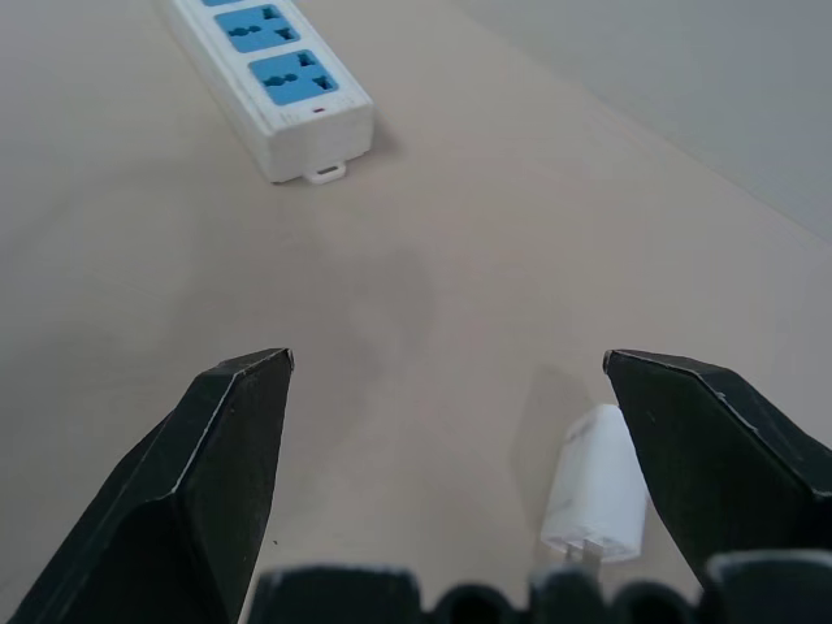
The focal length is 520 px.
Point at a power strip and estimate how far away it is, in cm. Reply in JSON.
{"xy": [293, 103], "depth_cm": 24.2}
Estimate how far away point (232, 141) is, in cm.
27.2
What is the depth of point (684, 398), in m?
0.077
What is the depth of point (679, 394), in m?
0.078
